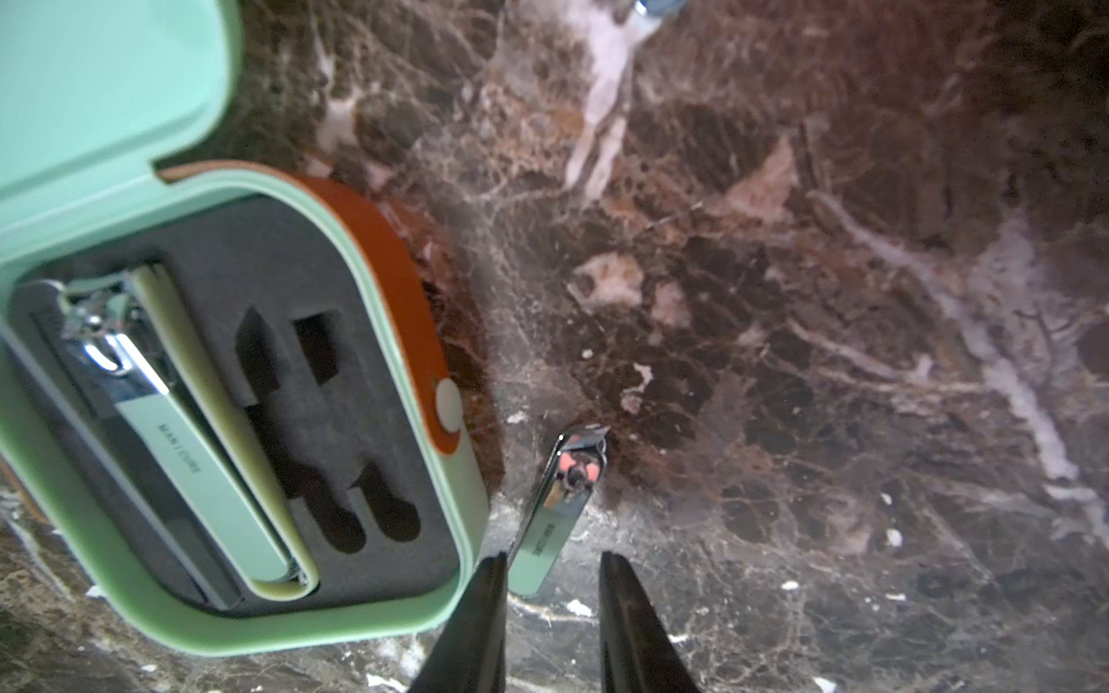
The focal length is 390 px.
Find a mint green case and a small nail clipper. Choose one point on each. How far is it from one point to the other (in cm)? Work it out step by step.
Mint green case: pixel (301, 629), depth ~ 11.1 cm
Small nail clipper: pixel (558, 510), depth ~ 10.0 cm
Difference across the image ~ 8.2 cm
Depth difference = 11.1 - 10.0 = 1.1 cm
Distance = sqrt(difference across the image**2 + depth difference**2) = sqrt(8.2**2 + 1.1**2) = 8.3 cm
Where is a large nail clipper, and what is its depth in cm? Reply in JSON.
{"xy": [198, 474], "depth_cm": 9.3}
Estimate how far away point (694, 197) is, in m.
0.083
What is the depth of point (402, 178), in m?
0.086
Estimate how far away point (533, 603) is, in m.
0.121
